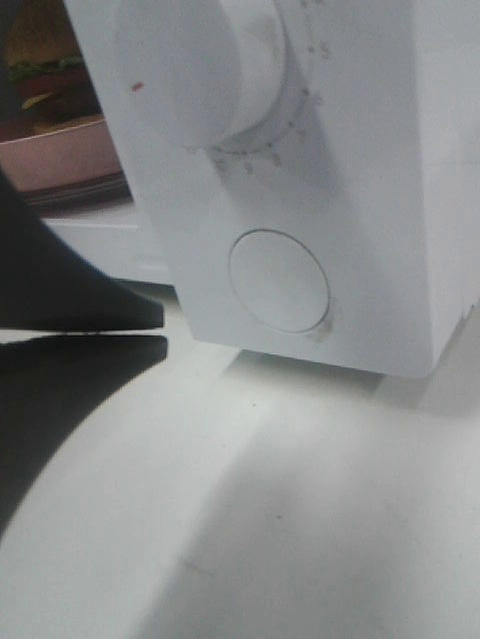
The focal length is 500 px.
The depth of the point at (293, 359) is 19.1cm.
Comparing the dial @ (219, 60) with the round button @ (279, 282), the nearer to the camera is the dial.
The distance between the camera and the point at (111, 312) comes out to 9.1cm.
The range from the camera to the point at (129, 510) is 14.2cm.
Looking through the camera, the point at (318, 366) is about 18.4cm away.
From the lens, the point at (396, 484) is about 13.5cm away.
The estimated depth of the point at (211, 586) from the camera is 11.9cm.
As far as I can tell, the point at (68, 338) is 7.8cm from the camera.
